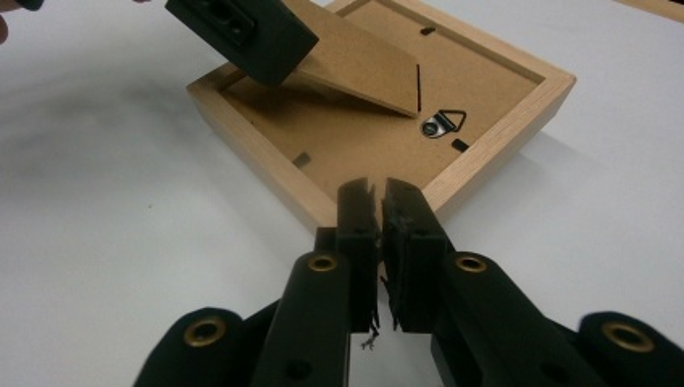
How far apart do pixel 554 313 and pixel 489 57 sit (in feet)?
0.364

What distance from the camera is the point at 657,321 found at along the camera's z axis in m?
0.127

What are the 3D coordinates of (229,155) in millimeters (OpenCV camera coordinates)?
(-55, -18, 172)

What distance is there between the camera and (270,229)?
14.8 centimetres

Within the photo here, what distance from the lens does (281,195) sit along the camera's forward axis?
12.7 centimetres

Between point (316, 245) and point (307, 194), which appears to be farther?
point (307, 194)

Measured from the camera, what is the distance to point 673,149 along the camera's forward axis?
0.181 m

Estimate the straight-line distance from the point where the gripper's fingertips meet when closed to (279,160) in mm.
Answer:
36

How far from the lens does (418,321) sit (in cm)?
7.8

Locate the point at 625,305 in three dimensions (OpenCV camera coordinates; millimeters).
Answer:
(106, 42, 130)

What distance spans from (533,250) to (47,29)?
325 mm

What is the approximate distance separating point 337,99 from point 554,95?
3.49 inches

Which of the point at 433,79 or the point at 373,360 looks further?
the point at 433,79

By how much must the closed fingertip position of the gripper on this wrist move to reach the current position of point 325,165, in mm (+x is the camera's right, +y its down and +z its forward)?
(-15, -17, 14)

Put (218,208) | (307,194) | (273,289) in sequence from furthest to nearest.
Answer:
(218,208) > (273,289) > (307,194)

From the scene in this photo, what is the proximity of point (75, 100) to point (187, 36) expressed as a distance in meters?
0.083

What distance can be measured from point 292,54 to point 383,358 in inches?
4.10

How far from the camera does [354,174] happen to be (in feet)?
0.395

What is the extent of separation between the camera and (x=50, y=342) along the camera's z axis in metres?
0.119

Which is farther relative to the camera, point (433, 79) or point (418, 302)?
point (433, 79)

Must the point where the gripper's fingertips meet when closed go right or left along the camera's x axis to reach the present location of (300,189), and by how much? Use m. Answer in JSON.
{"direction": "left", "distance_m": 0.022}

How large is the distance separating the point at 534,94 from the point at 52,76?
262 mm

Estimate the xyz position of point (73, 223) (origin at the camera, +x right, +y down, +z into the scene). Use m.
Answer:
(-0.114, 0.013, 0.148)

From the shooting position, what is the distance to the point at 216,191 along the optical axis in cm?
15.9

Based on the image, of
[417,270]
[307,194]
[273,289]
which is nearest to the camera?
[417,270]

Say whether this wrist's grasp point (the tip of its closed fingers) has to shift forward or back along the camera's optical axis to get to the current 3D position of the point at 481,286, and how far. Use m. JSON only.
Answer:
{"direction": "back", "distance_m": 0.048}

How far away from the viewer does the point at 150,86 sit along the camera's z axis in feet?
0.670
